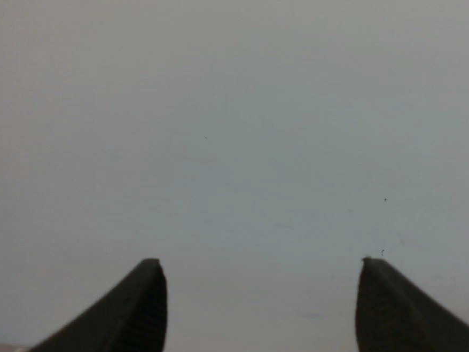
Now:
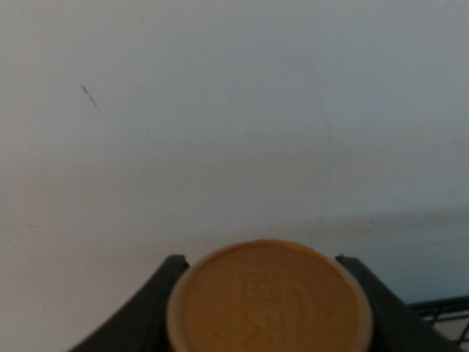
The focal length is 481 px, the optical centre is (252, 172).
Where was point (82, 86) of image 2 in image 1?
out of view
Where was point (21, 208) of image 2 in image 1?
[439, 266]
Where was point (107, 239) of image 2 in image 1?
out of view
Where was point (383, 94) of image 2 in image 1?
out of view
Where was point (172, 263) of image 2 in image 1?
on the gripper
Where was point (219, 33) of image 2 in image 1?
out of view
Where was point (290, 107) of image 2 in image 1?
out of view
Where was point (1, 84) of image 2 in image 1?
out of view
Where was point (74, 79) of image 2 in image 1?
out of view
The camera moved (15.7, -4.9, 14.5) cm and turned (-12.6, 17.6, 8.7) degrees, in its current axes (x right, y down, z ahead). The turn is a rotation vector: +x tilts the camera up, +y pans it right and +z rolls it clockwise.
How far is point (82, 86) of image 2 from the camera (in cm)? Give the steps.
Same point in image 1: out of view, so can't triangulate
Estimated depth ≈ 23.3 cm
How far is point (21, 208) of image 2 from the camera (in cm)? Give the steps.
Same point in image 1: (439, 266)
Lens distortion: small
With the camera's turn undone = (439, 266) rotated by (12.6, -17.6, -8.7) degrees = (285, 140)
Parallax in x = 285 - 21 = 264 px
Pixels from centre = 285 - 252 = 33 px
Depth = (focal length · move right - pixels from centre · move ahead) / parallax = (481 · 15.7 - 33 · 14.5) / 264 = (7551.7 - 478.5) / 264 = 7073.2 / 264 = 26.8 cm
